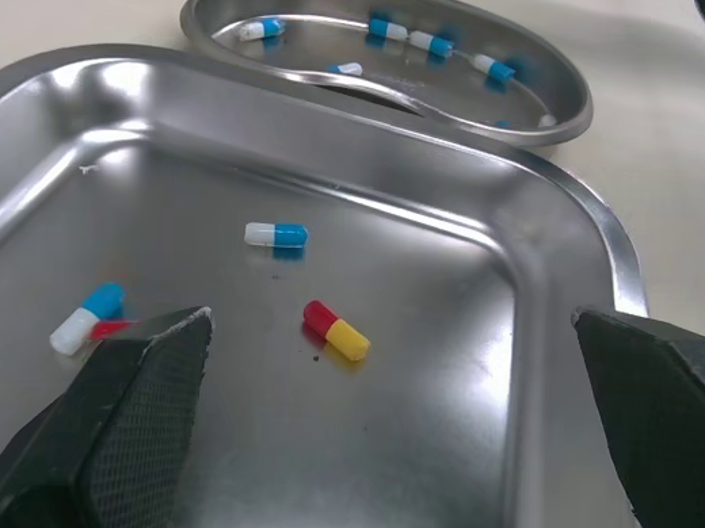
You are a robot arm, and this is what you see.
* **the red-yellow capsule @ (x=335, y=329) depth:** 5.9 in
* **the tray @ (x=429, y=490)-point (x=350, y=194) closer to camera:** The tray @ (x=429, y=490)
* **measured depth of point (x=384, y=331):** 6.1 in
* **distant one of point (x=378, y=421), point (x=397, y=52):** Point (x=397, y=52)
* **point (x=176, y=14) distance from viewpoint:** 10.2 in
